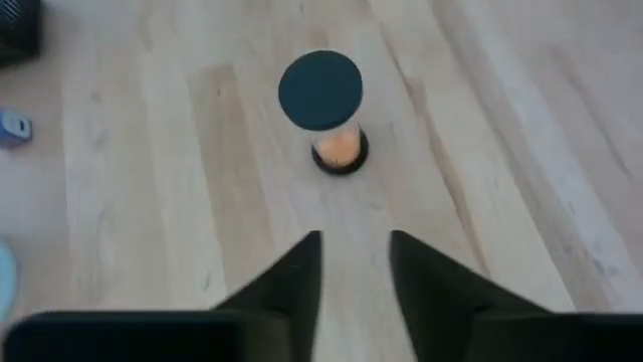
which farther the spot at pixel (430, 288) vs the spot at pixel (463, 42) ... The spot at pixel (463, 42).
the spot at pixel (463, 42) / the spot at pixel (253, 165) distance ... 19.4 centimeters.
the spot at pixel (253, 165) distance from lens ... 26.8 centimeters.
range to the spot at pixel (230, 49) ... 29.4 centimeters.
